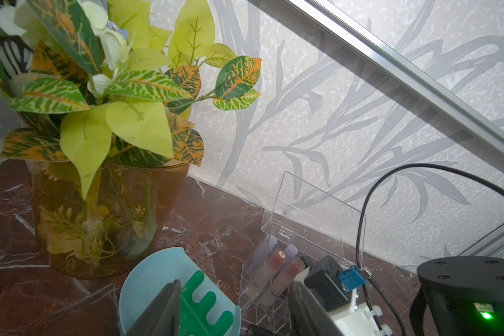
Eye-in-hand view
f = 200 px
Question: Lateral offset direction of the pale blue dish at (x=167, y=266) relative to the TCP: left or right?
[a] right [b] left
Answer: [b]

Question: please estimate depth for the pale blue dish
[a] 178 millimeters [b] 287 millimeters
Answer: [b]

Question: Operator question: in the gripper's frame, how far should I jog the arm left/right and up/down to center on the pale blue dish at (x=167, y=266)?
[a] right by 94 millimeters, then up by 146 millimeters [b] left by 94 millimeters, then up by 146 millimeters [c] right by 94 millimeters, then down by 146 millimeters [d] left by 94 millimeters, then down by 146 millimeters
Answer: [d]

